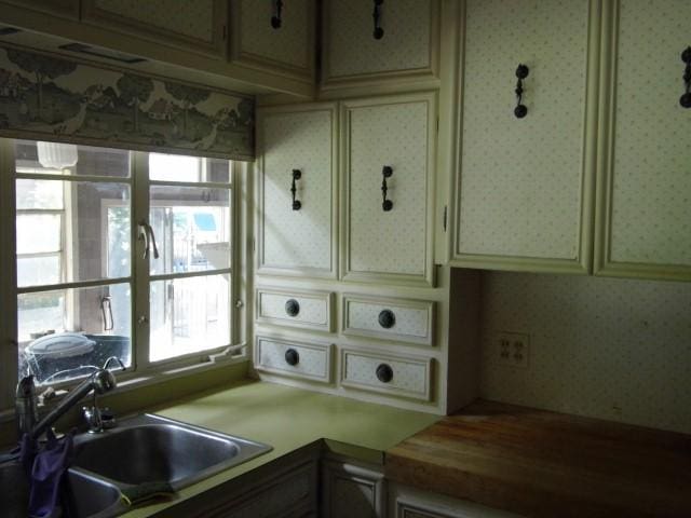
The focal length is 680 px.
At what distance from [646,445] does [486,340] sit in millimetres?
609

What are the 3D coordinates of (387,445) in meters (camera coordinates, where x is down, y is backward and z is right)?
(0.52, -1.91, 0.12)

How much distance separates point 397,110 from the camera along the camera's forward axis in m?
2.20

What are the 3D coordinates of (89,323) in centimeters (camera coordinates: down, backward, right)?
(20, -209, -79)

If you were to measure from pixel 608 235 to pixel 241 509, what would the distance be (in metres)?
1.18

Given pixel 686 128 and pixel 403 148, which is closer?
pixel 686 128

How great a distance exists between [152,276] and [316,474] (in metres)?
0.84

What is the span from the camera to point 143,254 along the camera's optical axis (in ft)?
7.25

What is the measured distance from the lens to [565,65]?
1.81 meters

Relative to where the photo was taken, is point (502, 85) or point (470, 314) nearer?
point (502, 85)

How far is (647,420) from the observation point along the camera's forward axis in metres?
2.07

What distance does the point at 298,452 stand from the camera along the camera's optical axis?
1880mm

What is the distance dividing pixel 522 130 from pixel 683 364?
845 millimetres

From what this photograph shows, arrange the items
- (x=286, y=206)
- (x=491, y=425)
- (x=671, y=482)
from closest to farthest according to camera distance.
(x=671, y=482) < (x=491, y=425) < (x=286, y=206)

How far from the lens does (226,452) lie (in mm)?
1912

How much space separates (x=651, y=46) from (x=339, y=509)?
1.50m

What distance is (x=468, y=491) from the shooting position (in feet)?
5.60

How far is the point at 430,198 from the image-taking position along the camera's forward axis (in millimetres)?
2146

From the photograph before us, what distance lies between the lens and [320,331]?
2.43 m

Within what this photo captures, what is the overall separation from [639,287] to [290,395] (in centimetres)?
120

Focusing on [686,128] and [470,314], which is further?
[470,314]

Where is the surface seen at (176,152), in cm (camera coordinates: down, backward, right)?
(-35, -223, -55)

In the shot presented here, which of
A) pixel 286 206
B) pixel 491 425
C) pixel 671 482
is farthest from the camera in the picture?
pixel 286 206
